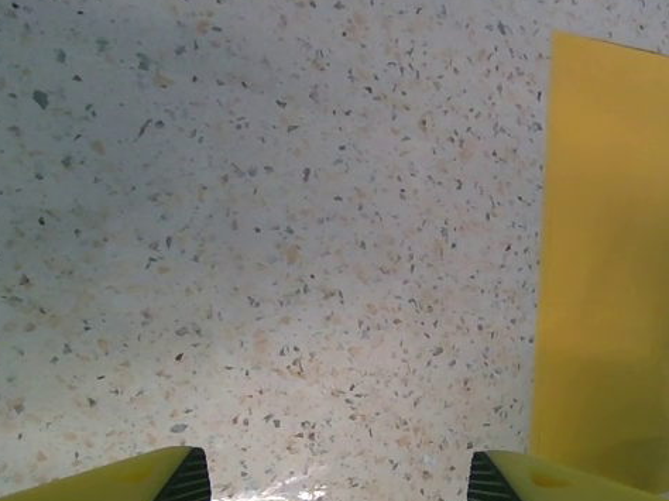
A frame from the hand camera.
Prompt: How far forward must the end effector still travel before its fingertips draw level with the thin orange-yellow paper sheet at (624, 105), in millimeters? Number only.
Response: 175

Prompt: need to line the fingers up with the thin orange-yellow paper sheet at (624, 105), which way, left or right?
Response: right

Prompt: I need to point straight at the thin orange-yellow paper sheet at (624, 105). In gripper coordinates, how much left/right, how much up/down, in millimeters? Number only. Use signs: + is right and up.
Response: 121, 31

